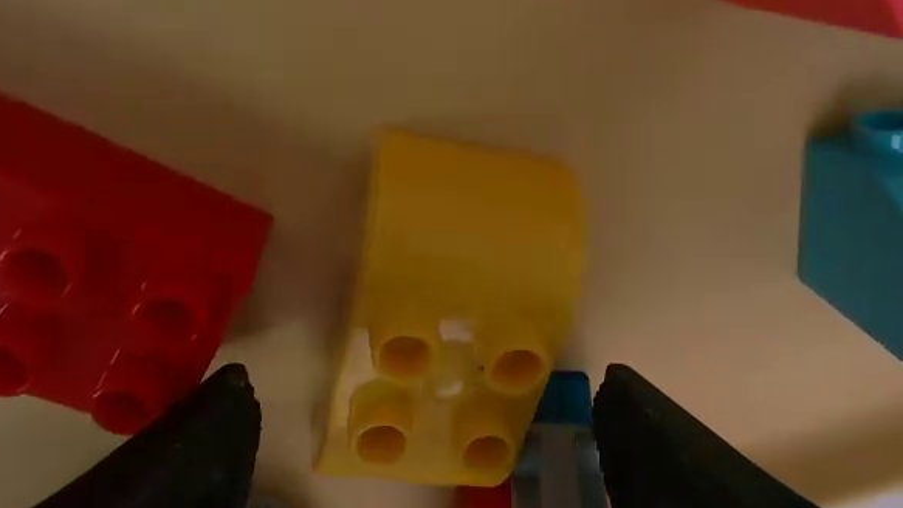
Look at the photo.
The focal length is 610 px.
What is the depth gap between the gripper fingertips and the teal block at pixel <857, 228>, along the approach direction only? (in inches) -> 0.5
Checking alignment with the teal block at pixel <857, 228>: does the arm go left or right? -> right
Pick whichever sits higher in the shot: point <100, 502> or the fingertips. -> the fingertips
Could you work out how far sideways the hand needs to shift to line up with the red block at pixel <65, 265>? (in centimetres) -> 4.5 left
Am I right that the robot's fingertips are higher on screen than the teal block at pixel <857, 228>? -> no
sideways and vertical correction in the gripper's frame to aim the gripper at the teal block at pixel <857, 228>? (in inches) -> 2.8 right, 0.9 up
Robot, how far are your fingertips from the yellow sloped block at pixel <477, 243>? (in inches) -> 1.1
